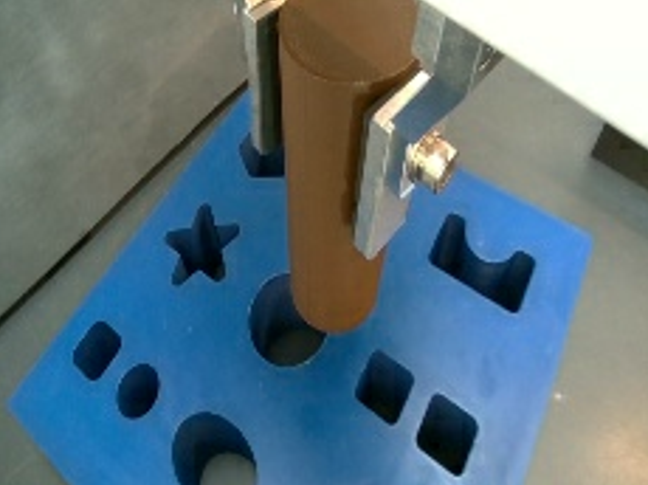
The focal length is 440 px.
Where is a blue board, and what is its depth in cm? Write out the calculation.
Position in the image: (407, 441)
Edge pixels: (79, 311), (524, 465)
Apparent size = √((524 − 79)² + (465 − 311)²) = 471 px
Actual size ≈ 23.7 cm
Depth = focal length × actual size ÷ apparent size = 440 × 23.7 ÷ 471 = 22.1 cm
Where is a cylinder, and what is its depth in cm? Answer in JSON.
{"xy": [345, 38], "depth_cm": 12.8}
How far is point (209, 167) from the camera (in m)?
0.291
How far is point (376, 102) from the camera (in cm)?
12.2
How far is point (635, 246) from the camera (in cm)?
29.3
